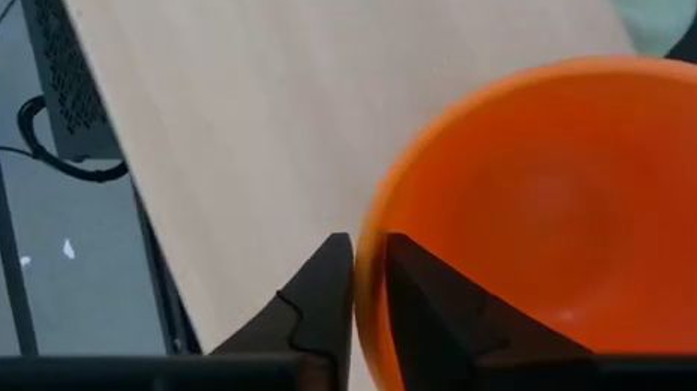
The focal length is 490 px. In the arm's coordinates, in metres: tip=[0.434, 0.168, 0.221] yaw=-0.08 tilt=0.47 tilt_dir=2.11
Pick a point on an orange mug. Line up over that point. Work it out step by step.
Orange mug: pixel (579, 237)
Where the gripper would land: (409, 230)
Offset right in the image ≈ 0.053 m
Offset up in the image ≈ 0.000 m
Image right, in the arm's axes = (cos(yaw), sin(yaw)) = (cos(-0.08), sin(-0.08)) = (0.997, -0.080)
Image up, in the arm's axes = (-sin(yaw), cos(yaw)) = (0.080, 0.997)
Move = offset right × image right + offset up × image up = 0.053 × (0.997, -0.080) + 0.000 × (0.080, 0.997) = (0.053, -0.004) m
New position = tip + move = (0.434, 0.168) + (0.053, -0.004) = (0.487, 0.164) m
Distance to move = √(0.053² + (-0.004)²) = 0.053 m
Lined up before the move (within 0.02 m)? 0.053 ≥ 0.02, so no
